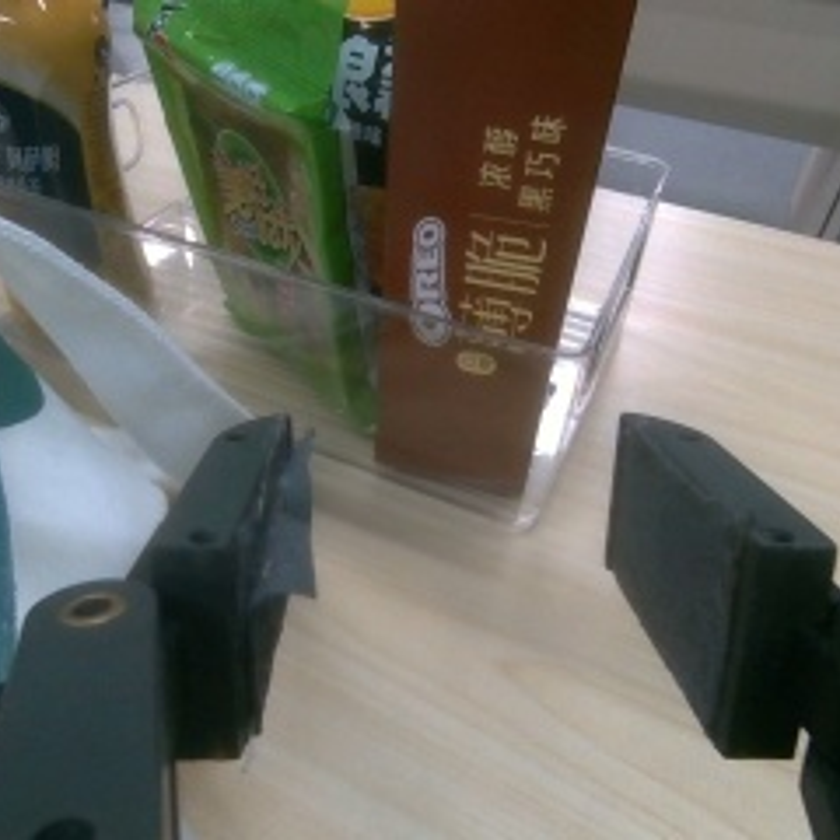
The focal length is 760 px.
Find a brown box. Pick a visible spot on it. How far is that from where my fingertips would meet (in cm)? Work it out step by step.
Where the fingertips would meet: at (445, 465), depth ≈ 11.2 cm
Brown box: at (505, 61), depth ≈ 17.4 cm
Forward = object depth - fingertip depth = 17.4 - 11.2 = 6.2 cm
Right of the fingertips ≈ 1.9 cm
Down from the fingertips ≈ -8.9 cm
Straight-line distance = √(forward² + right² + down²) = √(6.2² + 1.9² + (-8.9)²) = 11.0 cm
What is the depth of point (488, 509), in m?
0.27
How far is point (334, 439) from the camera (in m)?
0.29
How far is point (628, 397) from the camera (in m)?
0.32
